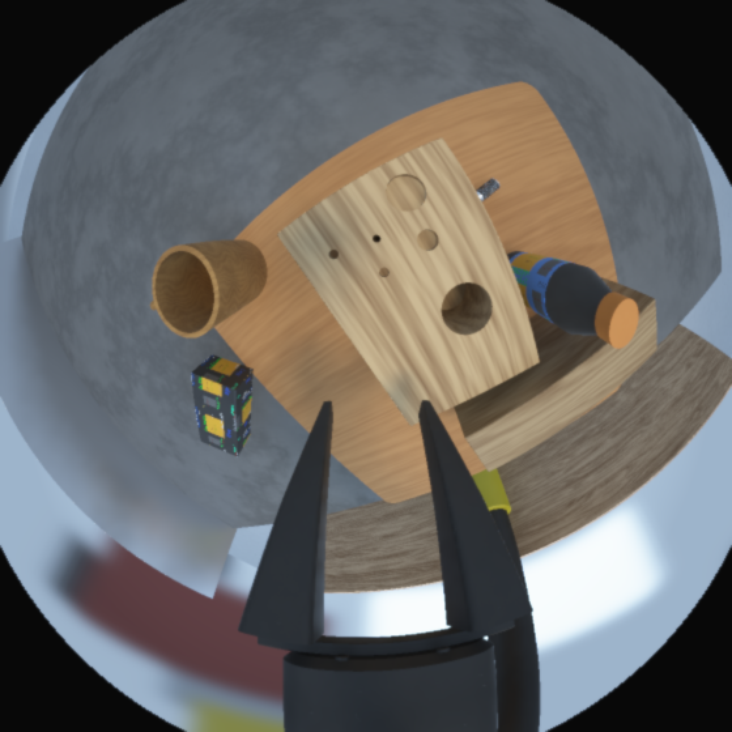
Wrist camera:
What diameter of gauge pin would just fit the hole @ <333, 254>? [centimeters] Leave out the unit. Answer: 0.6
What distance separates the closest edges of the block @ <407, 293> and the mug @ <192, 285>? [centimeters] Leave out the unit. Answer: 4.8
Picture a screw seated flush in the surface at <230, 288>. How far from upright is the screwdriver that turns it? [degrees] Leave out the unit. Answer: 89
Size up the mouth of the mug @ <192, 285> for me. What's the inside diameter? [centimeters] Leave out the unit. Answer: 6.4
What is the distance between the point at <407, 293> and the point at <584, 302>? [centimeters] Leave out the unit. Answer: 11.3
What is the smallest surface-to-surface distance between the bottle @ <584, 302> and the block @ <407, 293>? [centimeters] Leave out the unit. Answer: 1.3
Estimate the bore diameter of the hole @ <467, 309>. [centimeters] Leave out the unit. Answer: 3.6
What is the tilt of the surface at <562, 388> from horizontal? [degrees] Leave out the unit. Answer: 1
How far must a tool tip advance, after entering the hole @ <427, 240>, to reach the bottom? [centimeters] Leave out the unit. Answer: 0.7
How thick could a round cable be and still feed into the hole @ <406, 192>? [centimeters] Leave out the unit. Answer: 2.4
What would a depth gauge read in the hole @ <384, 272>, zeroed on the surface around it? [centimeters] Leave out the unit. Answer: 0.5
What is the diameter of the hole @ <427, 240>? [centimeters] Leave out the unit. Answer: 1.3
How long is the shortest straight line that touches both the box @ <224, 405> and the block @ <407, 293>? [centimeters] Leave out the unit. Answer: 14.3
